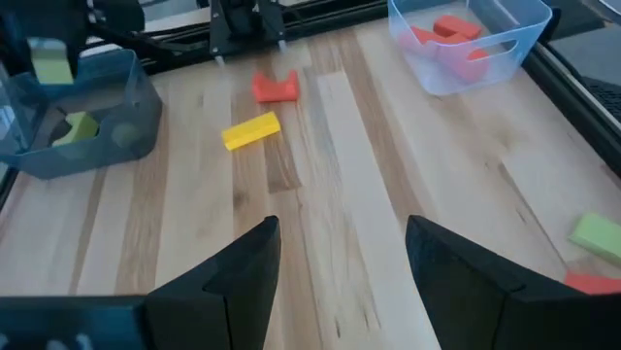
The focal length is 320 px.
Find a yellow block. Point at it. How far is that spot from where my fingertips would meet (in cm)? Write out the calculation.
Where the fingertips would meet: at (343, 231), depth ~ 10.9 cm
Yellow block: at (262, 125), depth ~ 41.2 cm
Ahead = object depth - fingertip depth = 41.2 - 10.9 = 30.3 cm
Right of the fingertips ~ -7.7 cm
Down from the fingertips ~ -8.6 cm
Total distance = sqrt(ahead**2 + right**2 + down**2) = sqrt(30.3**2 + (-7.7)**2 + (-8.6)**2) = 32.4 cm
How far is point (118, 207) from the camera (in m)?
0.39
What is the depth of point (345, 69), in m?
0.47
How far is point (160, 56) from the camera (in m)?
0.52
